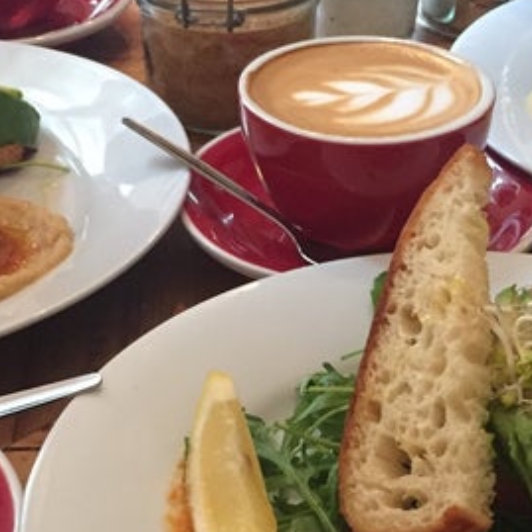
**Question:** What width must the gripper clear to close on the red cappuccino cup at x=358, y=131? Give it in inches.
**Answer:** Approximately 4 in.

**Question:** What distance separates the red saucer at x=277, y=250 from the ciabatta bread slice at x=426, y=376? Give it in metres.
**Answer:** 0.16 m or so.

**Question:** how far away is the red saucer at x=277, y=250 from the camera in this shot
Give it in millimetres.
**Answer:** It's roughly 764 mm from the lens.

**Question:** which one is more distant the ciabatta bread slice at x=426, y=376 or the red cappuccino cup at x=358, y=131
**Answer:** The red cappuccino cup is the farther one.

